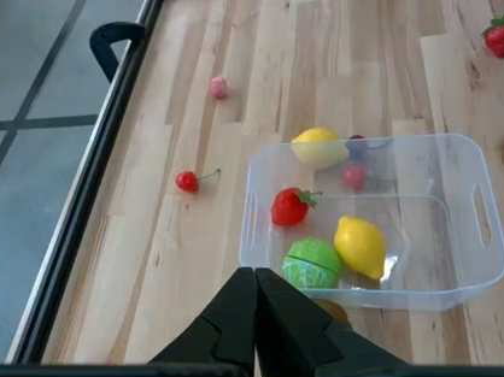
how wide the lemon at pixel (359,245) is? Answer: Roughly 0.047 metres.
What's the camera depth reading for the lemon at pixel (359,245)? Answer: Roughly 0.353 metres.
